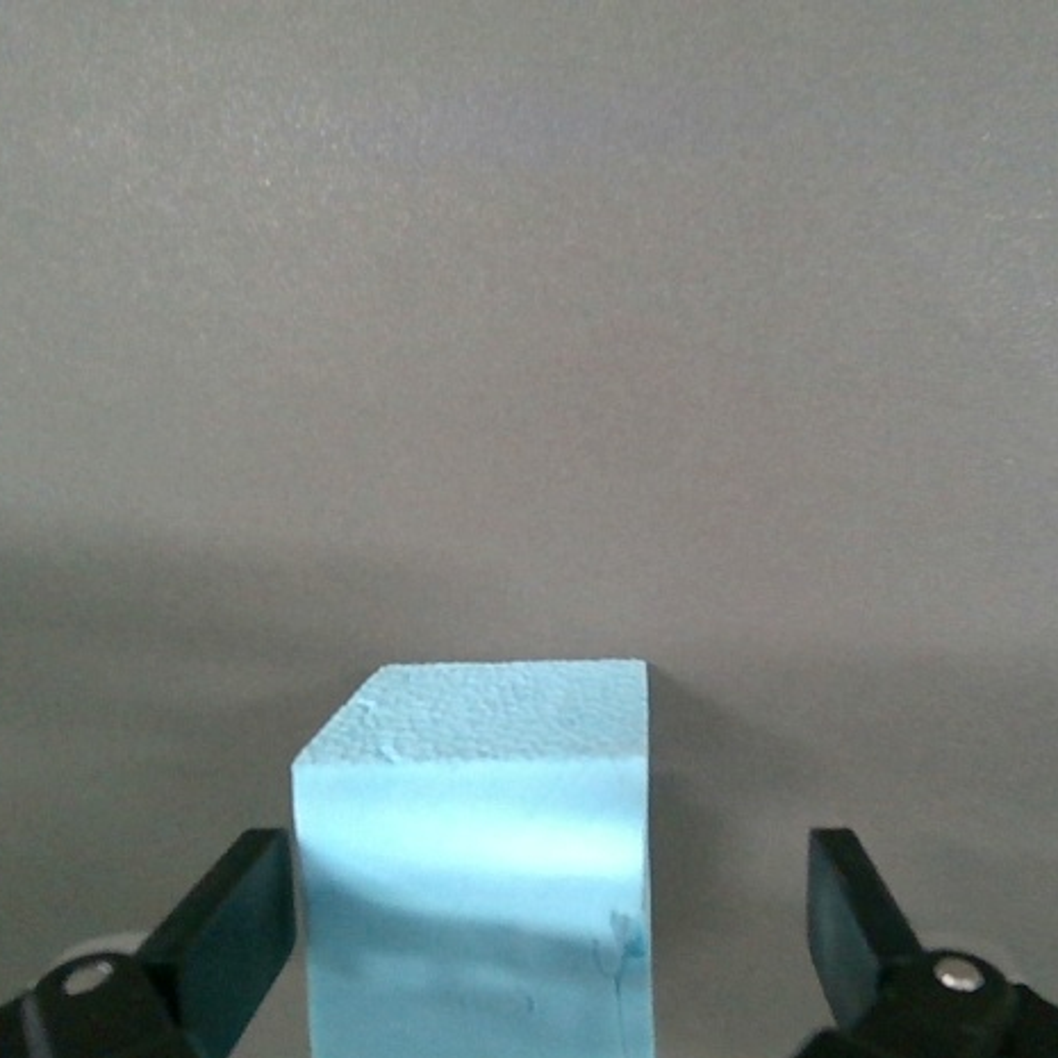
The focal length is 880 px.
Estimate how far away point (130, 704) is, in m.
0.20
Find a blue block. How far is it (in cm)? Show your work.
Pixel: (472, 795)
Endpoints: (302, 881), (646, 875)
Apparent span = √((646 - 302)² + (881 - 875)²) = 344 px
Physical span ≈ 5.4 cm
Depth = focal length · physical span / apparent span = 880 · 5.4 / 344 = 13.8 cm
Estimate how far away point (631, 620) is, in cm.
19.1
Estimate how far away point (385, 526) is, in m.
0.19
